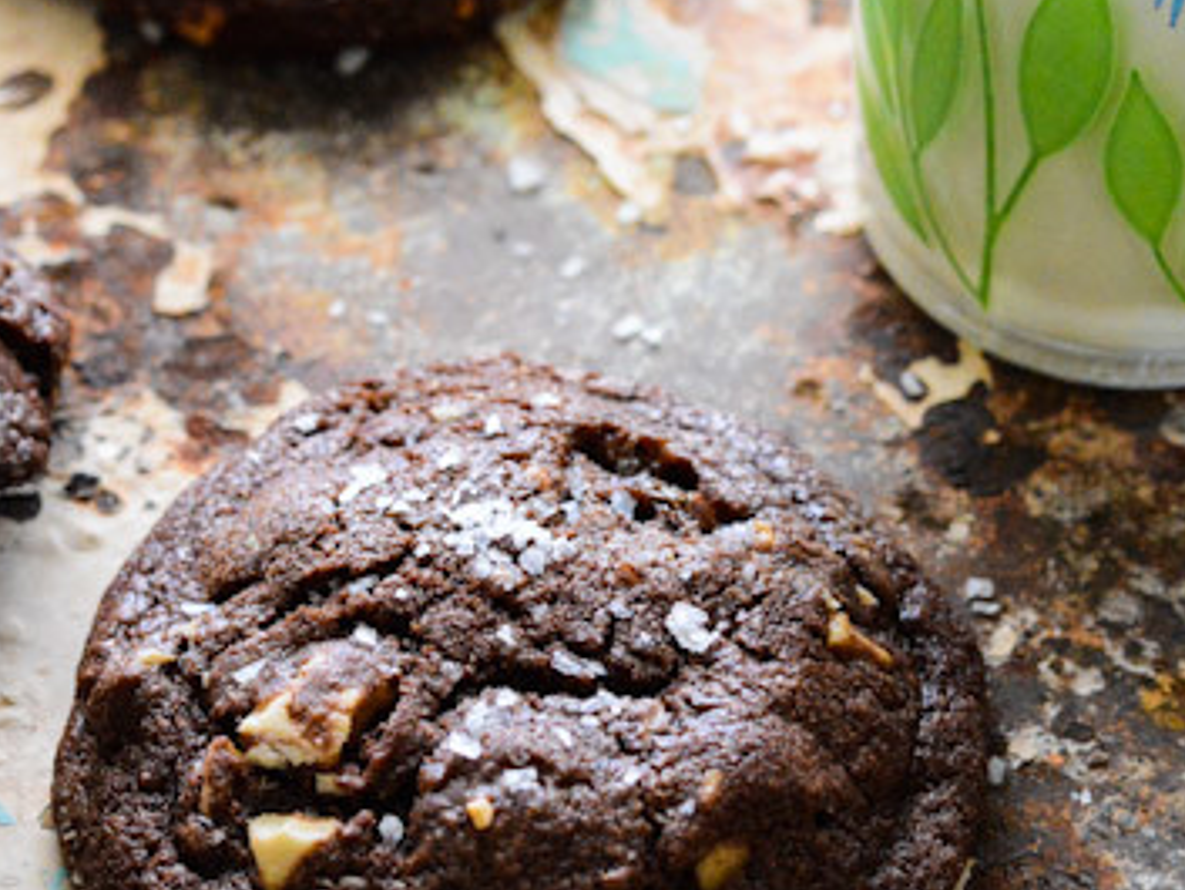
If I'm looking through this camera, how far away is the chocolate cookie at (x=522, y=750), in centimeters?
30.2
